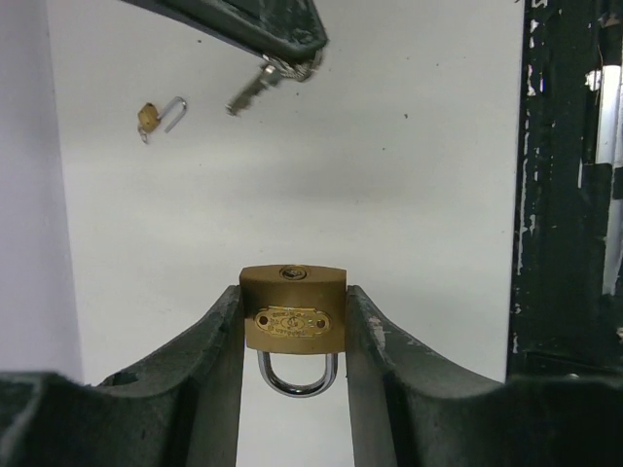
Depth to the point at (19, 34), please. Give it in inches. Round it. 26 inches
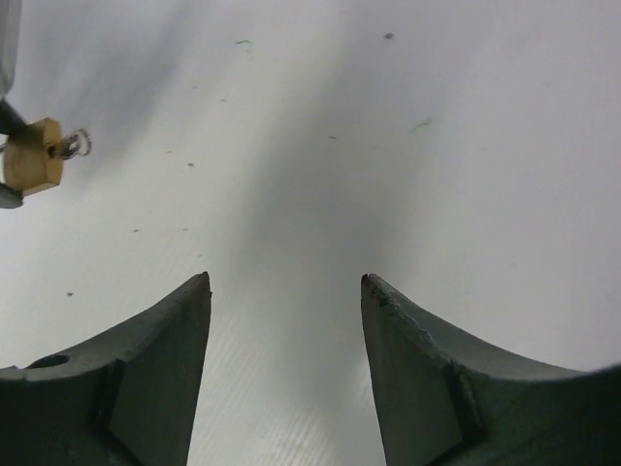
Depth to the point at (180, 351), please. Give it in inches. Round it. 4 inches
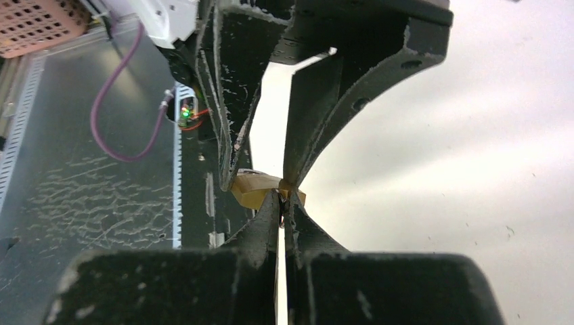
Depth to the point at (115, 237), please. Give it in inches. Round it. 18 inches
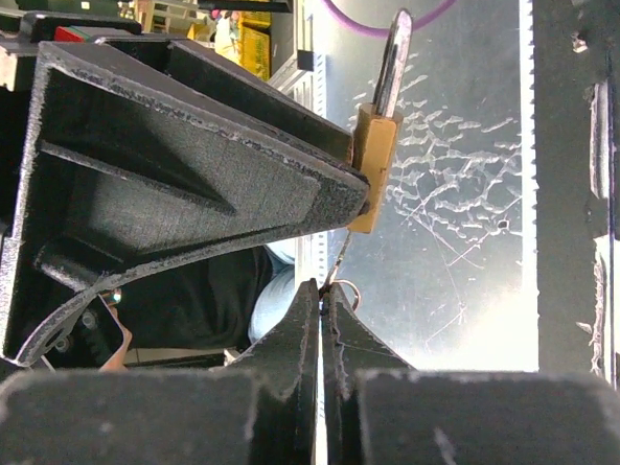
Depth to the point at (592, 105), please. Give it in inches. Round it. 11 inches
